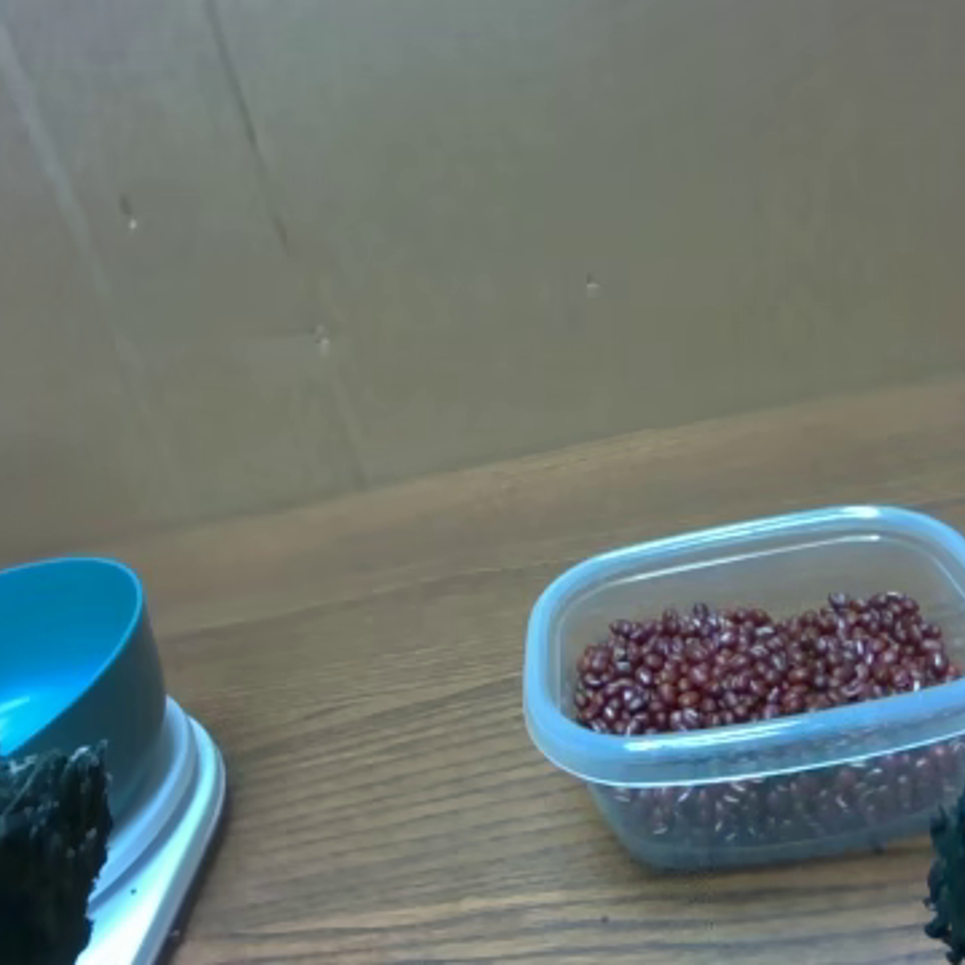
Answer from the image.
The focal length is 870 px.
Question: How far left/right must the TCP travel to sit in line with the blue scoop in centimeters? Format: JSON Positive means right.
Answer: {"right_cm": -23.8}

Question: How far away along the pointing direction is the blue scoop from the gripper fingertips in centimeters? Format: JSON
Answer: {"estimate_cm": 24.8}

